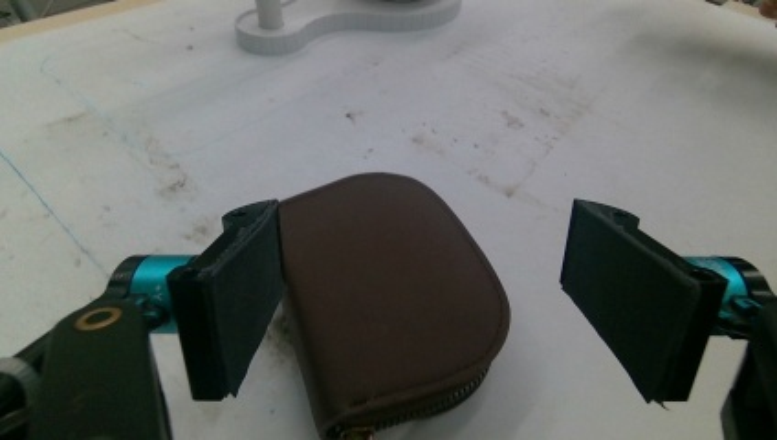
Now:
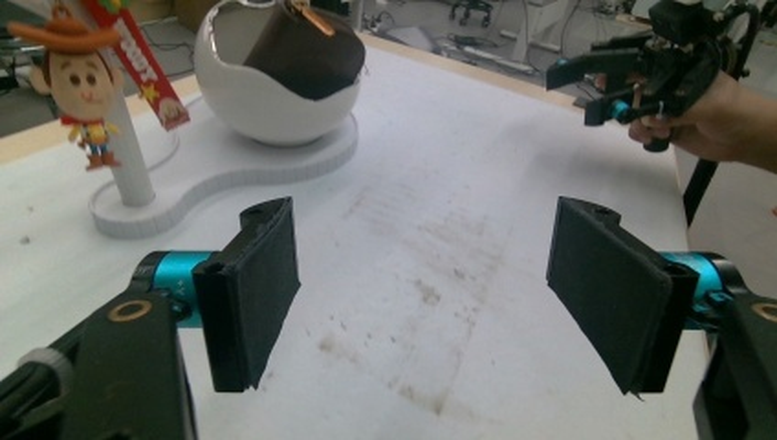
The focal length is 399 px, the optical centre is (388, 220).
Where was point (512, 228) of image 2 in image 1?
[604, 88]
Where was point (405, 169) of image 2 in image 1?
[504, 33]
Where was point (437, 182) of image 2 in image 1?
[534, 45]
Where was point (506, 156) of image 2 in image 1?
[611, 33]
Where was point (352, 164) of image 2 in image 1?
[453, 24]
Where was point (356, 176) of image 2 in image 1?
[456, 33]
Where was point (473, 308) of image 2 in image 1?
[553, 137]
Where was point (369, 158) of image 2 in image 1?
[469, 21]
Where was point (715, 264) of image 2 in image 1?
on the gripper
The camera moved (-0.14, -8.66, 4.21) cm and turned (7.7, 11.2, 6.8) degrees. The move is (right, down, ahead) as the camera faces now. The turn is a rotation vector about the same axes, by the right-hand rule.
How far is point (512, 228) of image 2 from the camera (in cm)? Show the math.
Match in image 1: (604, 88)
Lens distortion: small
With the camera's turn undone = (604, 88) rotated by (-7.7, -11.2, -6.8) degrees = (494, 135)
Disparity in y = 135 − 228 = -93 px
Pixels from centre = 135 − 220 = -85 px
Depth = (focal length × move down − pixels from centre × move ahead) / disparity = (399 × (-8.66) − (-85) × 4.21) / (-93) = (-3455.34 − (-357.85)) / (-93) = -3097.49 / (-93) = 33.3 cm
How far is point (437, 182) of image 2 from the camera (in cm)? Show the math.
Match in image 1: (534, 45)
Lens distortion: small
With the camera's turn undone = (534, 45) rotated by (-7.7, -11.2, -6.8) degrees = (429, 102)
Disparity in y = 102 − 182 = -80 px
Pixels from centre = 102 − 220 = -118 px
Depth = (focal length × move down − pixels from centre × move ahead) / disparity = (399 × (-8.66) − (-118) × 4.21) / (-80) = (-3455.34 − (-496.78)) / (-80) = -2958.56 / (-80) = 37.0 cm
